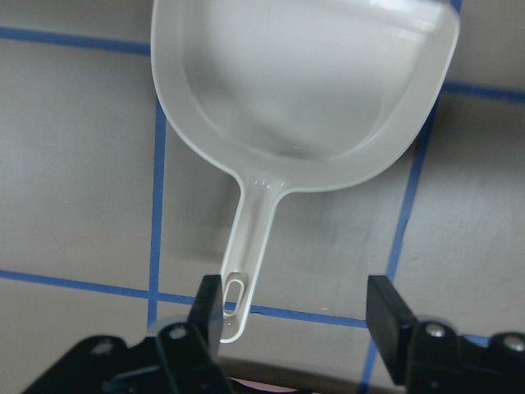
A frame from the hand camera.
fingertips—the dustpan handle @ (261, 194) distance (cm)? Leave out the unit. 14.6
